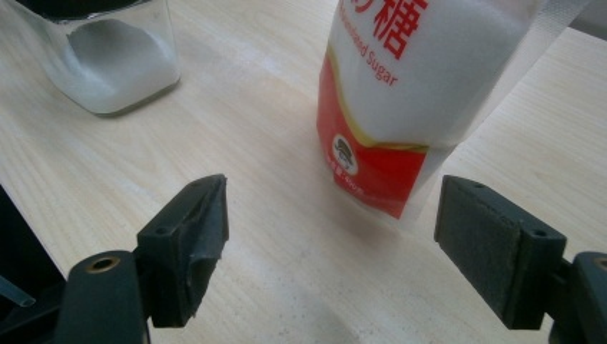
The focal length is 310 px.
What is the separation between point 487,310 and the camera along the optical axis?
6.16 inches

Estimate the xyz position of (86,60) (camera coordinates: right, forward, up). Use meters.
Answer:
(-0.129, 0.184, 0.066)

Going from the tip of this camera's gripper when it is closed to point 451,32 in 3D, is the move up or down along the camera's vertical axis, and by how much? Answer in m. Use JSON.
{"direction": "up", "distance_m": 0.049}

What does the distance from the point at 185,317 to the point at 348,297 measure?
102 millimetres

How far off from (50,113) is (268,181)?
0.155 m

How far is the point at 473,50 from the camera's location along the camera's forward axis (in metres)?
0.093

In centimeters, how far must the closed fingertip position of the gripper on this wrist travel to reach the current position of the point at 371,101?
4.4

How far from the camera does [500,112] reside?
0.876ft

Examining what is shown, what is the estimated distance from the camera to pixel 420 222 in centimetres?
18.5

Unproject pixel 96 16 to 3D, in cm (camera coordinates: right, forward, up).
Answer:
(-11.2, 16.7, 8.4)

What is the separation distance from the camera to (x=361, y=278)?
0.159m

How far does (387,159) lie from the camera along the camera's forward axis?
0.464 ft

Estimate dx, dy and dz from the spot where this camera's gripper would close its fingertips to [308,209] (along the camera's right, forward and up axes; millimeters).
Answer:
(-6, 70, -16)

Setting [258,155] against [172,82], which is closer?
[258,155]

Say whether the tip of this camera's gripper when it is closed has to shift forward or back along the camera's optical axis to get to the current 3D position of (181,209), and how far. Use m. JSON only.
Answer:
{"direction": "back", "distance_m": 0.039}

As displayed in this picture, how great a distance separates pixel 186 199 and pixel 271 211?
0.332ft

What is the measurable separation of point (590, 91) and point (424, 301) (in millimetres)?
310

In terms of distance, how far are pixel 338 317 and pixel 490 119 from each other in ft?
0.697

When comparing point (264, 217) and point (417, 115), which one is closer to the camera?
point (417, 115)

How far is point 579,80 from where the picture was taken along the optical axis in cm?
31.9

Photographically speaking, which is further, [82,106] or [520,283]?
[82,106]

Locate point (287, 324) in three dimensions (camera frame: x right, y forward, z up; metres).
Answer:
(-0.007, 0.142, -0.070)

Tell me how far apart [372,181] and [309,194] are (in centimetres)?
4.7

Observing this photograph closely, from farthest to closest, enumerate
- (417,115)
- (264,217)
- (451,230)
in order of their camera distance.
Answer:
(264,217), (417,115), (451,230)

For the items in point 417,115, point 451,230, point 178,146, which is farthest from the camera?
point 178,146

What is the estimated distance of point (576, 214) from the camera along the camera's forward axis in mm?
204

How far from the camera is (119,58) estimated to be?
195mm
